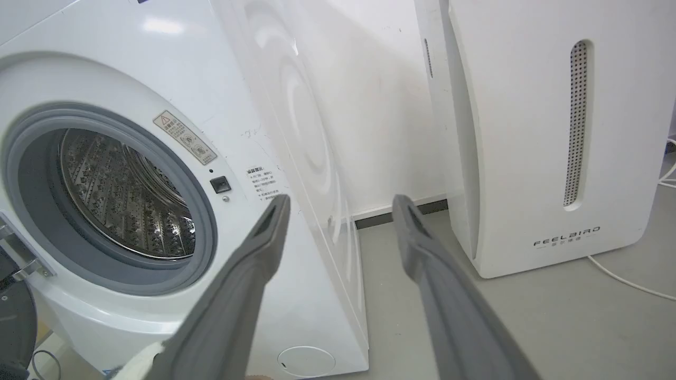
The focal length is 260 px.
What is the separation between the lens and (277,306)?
433 millimetres

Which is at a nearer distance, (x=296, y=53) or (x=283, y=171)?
(x=283, y=171)

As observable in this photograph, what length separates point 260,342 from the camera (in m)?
0.48

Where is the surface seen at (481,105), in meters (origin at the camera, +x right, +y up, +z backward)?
(0.240, 0.136, -0.424)

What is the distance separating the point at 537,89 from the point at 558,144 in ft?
0.37

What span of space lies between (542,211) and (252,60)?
23.29 inches

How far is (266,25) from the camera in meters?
0.43

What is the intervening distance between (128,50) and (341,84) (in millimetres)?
573

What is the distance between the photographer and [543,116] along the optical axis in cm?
42.5

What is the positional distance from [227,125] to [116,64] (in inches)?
5.24

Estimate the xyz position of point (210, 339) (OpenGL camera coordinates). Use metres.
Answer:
(-0.028, -0.034, -0.058)

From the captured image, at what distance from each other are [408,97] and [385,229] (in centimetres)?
45.7

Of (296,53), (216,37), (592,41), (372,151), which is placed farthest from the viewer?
(372,151)

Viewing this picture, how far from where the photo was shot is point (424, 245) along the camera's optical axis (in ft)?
0.28

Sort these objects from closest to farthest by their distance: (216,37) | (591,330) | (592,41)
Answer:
(216,37), (592,41), (591,330)

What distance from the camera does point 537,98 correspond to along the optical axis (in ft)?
1.35

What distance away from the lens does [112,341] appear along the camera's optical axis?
19.89 inches

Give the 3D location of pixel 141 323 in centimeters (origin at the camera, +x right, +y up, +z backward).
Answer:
(-38.0, -26.5, -49.1)

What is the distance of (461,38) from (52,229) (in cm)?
74.9

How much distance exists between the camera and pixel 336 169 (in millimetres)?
821

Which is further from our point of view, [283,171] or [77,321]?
[77,321]

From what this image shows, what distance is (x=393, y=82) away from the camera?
75.3 cm

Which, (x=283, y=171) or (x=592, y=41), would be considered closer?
(x=283, y=171)
